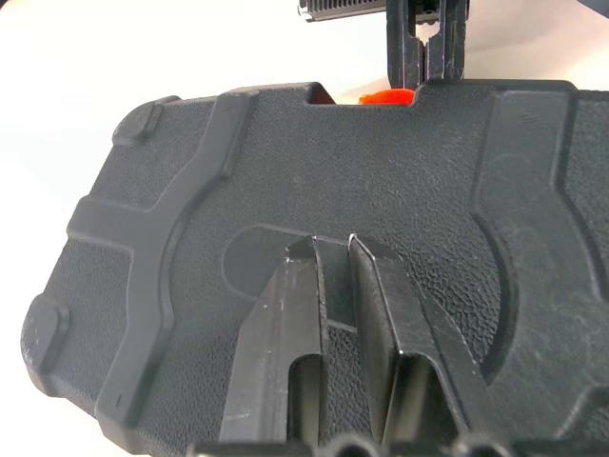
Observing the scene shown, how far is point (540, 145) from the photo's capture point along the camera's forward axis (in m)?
0.11

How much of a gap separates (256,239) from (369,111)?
0.06 m

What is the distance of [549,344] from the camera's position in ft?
0.30

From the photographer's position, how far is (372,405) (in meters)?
0.08

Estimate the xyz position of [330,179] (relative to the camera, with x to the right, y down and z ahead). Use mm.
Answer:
(9, -19, 133)

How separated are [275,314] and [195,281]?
0.277 feet

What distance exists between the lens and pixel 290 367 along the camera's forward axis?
57 millimetres

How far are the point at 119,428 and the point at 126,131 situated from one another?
0.440 feet

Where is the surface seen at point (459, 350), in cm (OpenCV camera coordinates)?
(2.5, 1.9, 6.1)

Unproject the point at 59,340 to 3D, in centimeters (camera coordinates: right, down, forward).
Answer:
(-10.9, 4.8, 16.4)

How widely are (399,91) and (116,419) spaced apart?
16.0cm

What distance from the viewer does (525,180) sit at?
10.7cm

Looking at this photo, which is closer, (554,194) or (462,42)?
(554,194)

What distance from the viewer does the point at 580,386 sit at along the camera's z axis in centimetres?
8.7

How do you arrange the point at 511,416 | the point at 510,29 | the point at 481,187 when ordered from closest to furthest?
the point at 511,416
the point at 481,187
the point at 510,29

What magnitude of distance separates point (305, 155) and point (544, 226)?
8.1cm

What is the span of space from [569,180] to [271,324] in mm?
92

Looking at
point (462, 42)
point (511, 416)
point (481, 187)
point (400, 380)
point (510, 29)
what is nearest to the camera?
point (400, 380)

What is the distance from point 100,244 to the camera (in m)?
0.17

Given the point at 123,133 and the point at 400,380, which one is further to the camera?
the point at 123,133

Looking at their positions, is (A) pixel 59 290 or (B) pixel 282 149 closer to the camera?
(B) pixel 282 149

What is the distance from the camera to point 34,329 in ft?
0.56

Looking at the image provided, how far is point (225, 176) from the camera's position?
0.15 meters
